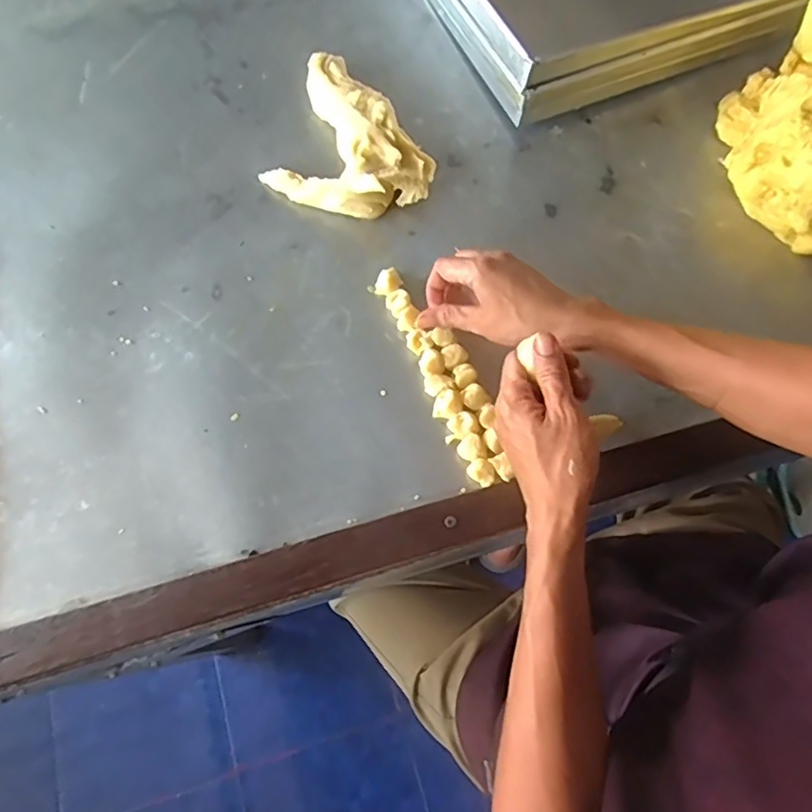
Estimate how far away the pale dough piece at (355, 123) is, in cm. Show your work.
Edge pixels: (314, 53), (425, 199)
Physical size: about 18.2 cm
Size in the image = sqrt((425 - 314)^2 + (199 - 53)^2) = 183 px
Focal length: about 590 px
Distance from the camera = focal length * physical size / size in the image = 590 * 18.2 / 183 = 58.7 cm
